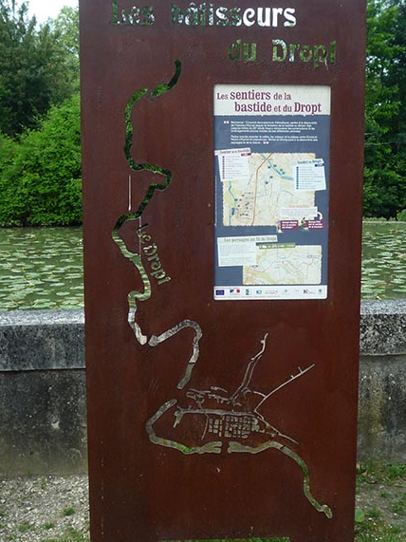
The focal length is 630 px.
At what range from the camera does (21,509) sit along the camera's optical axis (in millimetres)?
3193

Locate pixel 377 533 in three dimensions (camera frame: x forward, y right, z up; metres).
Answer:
(2.92, 0.79, -1.19)

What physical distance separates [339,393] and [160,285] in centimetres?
83

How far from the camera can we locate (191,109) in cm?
229

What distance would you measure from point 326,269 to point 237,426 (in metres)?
0.71

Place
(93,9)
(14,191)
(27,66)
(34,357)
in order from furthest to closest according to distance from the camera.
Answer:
1. (27,66)
2. (14,191)
3. (34,357)
4. (93,9)

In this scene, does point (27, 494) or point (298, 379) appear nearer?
point (298, 379)

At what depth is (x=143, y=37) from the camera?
2.24 meters

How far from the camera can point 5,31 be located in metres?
29.7

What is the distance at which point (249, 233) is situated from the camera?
2.39m

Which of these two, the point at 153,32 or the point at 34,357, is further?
the point at 34,357

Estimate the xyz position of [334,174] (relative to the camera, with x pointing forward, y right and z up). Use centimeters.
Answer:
(235, 49, 36)

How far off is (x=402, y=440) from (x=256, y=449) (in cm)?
128

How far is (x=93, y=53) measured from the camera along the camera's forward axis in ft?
7.34

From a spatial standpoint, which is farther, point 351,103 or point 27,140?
point 27,140

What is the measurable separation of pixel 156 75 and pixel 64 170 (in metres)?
15.6

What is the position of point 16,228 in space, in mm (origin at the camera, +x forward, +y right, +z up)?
(17014, -4946, 1142)

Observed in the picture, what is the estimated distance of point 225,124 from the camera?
231cm

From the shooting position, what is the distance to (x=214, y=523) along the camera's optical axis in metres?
2.58

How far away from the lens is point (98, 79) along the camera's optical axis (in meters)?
2.26

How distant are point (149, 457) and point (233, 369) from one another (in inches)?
18.9

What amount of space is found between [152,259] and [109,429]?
69 centimetres

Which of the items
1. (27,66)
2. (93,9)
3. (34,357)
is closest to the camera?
(93,9)
